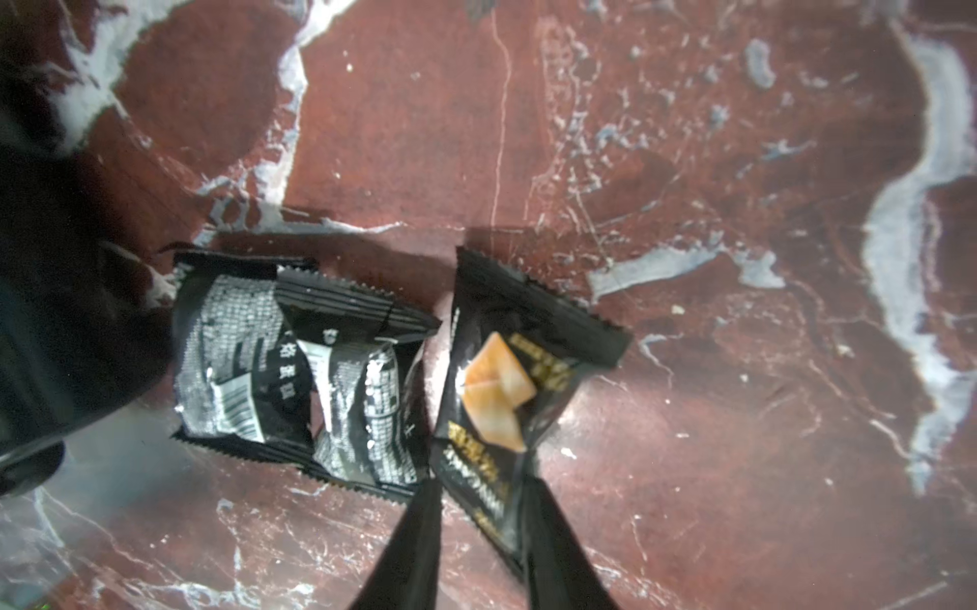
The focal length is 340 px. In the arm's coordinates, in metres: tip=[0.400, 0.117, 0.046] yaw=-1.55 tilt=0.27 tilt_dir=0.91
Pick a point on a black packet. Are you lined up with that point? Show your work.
Black packet: at (361, 335)
Spot straight below the gripper: (501, 419)
Offset right in the image ~ -0.039 m
Offset up in the image ~ 0.038 m
Image right, in the arm's axes = (cos(yaw), sin(yaw)) = (cos(-1.55), sin(-1.55)) = (0.021, -1.000)
Image up, in the arm's axes = (-sin(yaw), cos(yaw)) = (1.000, 0.021)
Move = offset right * image right + offset up * image up = -0.039 * (0.021, -1.000) + 0.038 * (1.000, 0.021) = (0.037, 0.040) m
Goal = tip + move = (0.400, 0.117) + (0.037, 0.040) = (0.437, 0.157) m
Distance to move = sqrt(0.037**2 + 0.040**2) = 0.054 m
Lined up (within 0.02 m)? 0.054 >= 0.02, so no
